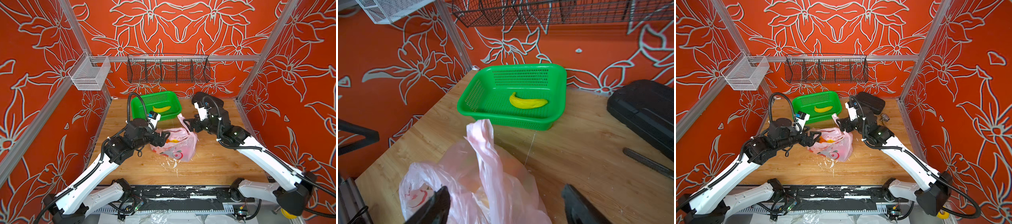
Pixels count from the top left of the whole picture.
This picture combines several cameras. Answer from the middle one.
Prompt: Relative to the gripper, is the dark bent metal bar at <659, 167> on the left? Yes or no?
Response: No

Prompt: Along the approach direction, how far is the dark bent metal bar at <659, 167> past the fingertips?
Response: 165 mm or so.

